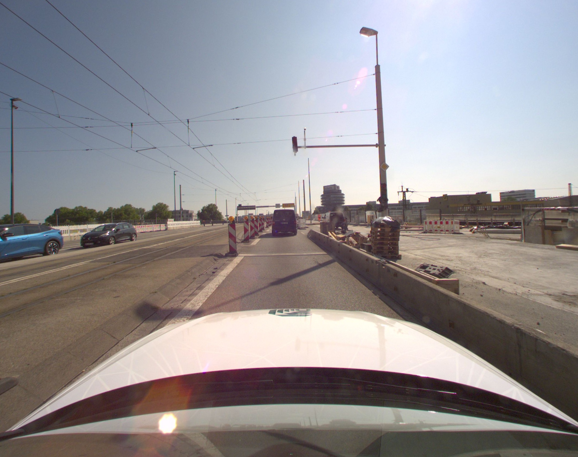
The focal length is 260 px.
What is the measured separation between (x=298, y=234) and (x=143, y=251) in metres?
11.2

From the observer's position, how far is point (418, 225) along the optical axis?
29.0 meters

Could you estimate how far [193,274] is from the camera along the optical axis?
6.51 metres

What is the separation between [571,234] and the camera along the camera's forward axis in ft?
33.3

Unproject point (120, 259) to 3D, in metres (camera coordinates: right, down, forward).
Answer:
(-5.93, 1.07, 9.05)

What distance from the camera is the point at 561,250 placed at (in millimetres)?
8730

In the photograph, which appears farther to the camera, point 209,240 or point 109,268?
point 209,240

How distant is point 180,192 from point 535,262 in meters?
60.4

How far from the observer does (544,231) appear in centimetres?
1125

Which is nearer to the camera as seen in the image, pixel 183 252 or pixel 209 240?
pixel 183 252

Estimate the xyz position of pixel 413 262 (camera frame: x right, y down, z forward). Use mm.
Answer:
(3794, 1002, 7926)

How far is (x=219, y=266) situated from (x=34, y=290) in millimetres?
3983

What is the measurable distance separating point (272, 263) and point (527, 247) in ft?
30.8

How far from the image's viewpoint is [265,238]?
16372 millimetres

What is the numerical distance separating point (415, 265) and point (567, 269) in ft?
11.3

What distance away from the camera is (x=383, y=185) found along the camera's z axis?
1414cm

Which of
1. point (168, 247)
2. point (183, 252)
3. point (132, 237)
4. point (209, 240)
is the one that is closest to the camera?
point (183, 252)

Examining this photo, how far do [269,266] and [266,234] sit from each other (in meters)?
12.5

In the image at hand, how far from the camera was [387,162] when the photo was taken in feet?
45.5

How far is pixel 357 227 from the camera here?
32353mm

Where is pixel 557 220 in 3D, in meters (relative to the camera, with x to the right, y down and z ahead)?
(13.95, -0.41, 13.44)

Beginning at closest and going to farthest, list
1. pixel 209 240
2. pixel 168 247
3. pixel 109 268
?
pixel 109 268 < pixel 168 247 < pixel 209 240

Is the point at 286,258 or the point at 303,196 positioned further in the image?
the point at 303,196
